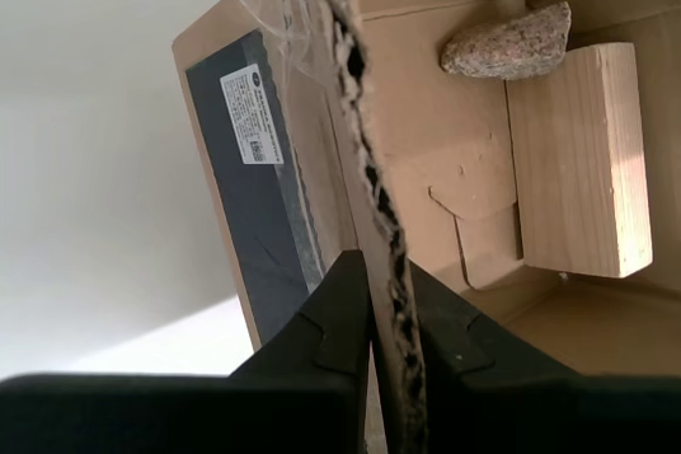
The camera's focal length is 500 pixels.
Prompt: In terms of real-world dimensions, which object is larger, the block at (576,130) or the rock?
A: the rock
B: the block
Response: B

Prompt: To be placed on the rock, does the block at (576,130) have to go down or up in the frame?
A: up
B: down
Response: A

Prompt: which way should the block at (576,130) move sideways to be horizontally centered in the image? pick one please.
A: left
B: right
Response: A

